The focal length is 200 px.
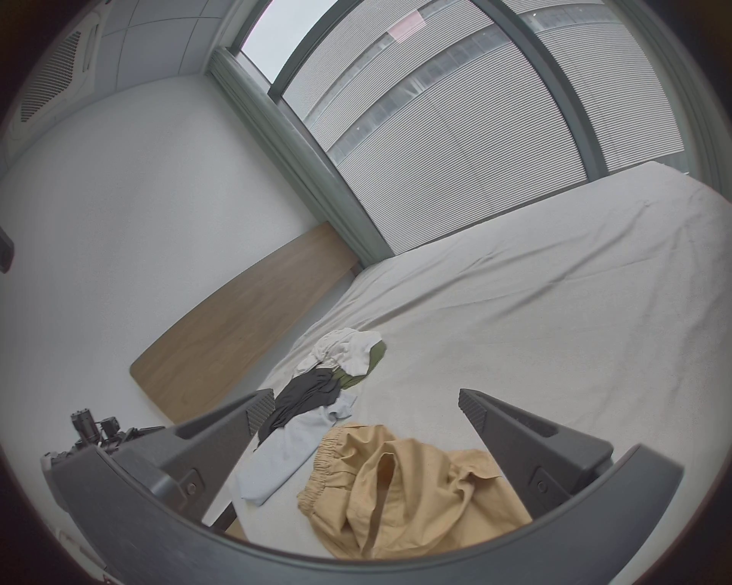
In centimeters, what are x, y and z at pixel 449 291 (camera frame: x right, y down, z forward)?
(26.3, -0.5, 59.0)

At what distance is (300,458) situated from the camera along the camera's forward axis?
0.364 m

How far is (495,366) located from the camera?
30.5cm

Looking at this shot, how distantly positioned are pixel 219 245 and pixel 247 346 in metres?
0.579

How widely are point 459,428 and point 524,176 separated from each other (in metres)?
1.189

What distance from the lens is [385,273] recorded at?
3.774ft

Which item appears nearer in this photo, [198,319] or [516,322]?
[516,322]

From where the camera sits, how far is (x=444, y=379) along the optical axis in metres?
0.357

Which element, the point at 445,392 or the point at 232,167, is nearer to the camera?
the point at 445,392

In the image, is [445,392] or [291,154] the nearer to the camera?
[445,392]

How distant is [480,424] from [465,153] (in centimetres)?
124.1

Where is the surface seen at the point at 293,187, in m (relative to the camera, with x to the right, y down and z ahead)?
(-0.554, -0.815, 1.367)

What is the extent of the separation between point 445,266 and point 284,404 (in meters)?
0.751

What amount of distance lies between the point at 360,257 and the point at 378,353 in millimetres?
1052

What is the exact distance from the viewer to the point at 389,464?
0.217 meters

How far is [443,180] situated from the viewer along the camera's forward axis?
3.302ft

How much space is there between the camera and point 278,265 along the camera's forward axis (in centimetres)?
109.2

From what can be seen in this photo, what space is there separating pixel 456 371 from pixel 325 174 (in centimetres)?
132.1

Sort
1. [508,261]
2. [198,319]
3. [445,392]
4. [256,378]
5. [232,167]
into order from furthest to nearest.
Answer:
[232,167], [256,378], [198,319], [508,261], [445,392]

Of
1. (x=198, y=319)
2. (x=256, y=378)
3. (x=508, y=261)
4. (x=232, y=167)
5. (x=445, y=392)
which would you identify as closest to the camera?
(x=445, y=392)

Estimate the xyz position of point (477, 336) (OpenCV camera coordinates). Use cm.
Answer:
(24.2, 9.2, 38.7)

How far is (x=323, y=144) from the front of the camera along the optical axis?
121.9 centimetres

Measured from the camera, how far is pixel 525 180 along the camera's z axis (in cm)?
77.0
